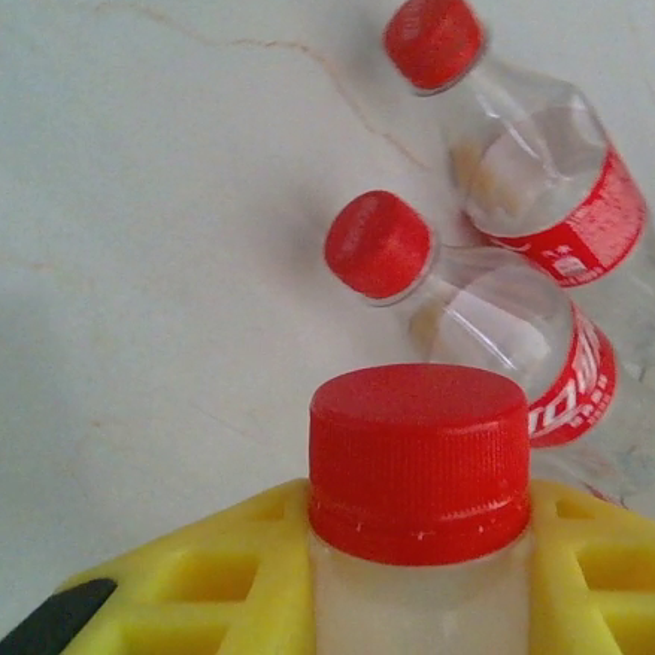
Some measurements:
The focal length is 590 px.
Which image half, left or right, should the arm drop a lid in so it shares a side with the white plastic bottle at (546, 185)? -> right
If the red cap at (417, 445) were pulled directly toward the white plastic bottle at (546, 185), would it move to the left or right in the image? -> right
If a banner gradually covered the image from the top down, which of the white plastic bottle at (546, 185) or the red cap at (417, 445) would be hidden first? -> the white plastic bottle
